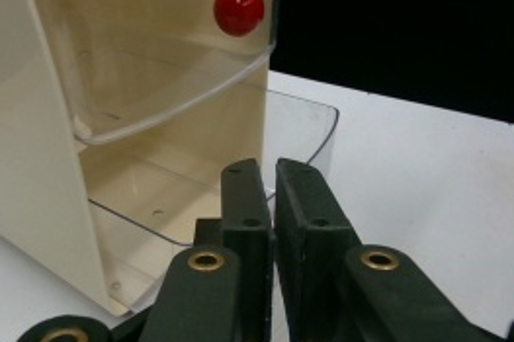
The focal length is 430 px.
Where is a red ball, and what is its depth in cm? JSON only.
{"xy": [241, 2], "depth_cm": 13.8}
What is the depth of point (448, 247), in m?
0.251
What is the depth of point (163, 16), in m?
0.231
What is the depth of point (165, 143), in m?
0.292
